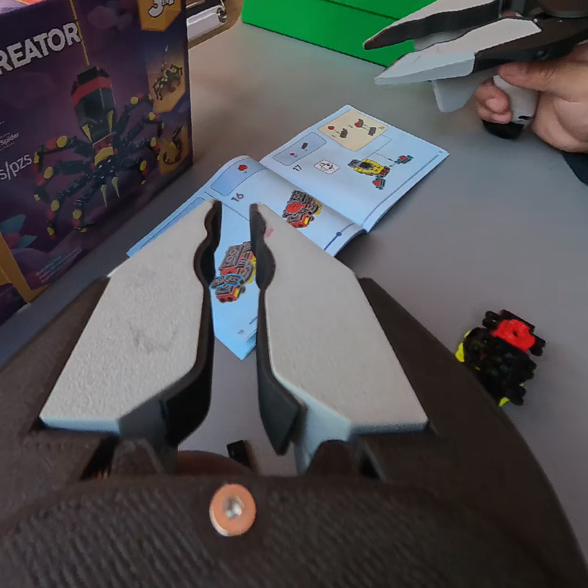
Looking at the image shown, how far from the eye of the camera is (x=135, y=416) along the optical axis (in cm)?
6.5

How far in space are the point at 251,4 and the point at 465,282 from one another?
414 millimetres

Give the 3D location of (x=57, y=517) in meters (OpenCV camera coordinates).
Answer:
(-0.031, 0.028, 0.049)

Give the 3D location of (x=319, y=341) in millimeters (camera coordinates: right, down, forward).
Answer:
(4, 9, 82)

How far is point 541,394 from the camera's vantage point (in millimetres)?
232

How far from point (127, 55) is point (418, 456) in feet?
0.686

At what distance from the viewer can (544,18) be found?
26.6 centimetres

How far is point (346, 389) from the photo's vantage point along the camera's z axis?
75mm

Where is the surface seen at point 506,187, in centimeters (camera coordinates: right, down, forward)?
(16.4, -8.8, 32.6)

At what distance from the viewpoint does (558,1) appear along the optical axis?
0.259 metres

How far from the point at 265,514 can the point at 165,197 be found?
0.827 ft

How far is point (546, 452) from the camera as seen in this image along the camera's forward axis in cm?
21.5

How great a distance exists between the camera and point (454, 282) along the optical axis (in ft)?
0.868

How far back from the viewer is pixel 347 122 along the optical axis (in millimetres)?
350

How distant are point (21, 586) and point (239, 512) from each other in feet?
0.086

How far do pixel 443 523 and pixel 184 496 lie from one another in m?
0.033

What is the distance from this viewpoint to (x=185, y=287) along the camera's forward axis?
9.0 centimetres
